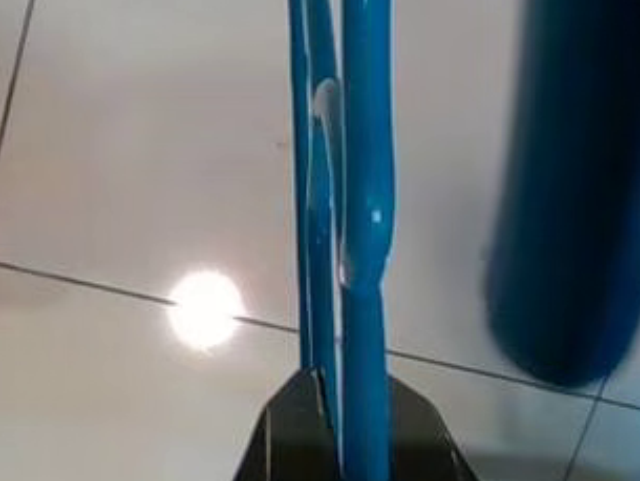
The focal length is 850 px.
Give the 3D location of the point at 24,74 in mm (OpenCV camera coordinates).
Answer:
(-213, -120, 605)

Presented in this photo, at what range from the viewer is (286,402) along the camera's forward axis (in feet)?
0.282

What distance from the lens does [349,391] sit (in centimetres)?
7.3

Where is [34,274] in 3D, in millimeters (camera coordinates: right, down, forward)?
(-218, 25, 637)

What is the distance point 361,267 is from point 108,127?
0.580 metres

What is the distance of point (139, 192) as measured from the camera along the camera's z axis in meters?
0.643

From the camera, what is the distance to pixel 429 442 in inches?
3.18

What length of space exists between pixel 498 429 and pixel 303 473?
2.328 ft

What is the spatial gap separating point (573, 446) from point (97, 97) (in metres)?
0.520

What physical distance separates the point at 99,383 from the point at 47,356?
0.047 meters

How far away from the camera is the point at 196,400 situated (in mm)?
687

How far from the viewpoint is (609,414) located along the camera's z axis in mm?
789

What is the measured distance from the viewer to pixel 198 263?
26.24 inches

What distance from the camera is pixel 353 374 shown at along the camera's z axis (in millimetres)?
73

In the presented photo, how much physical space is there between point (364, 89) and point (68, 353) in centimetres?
62.0

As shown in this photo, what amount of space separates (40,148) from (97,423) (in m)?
0.223

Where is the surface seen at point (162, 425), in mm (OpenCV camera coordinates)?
(-129, 151, 684)

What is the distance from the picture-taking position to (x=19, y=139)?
2.016ft
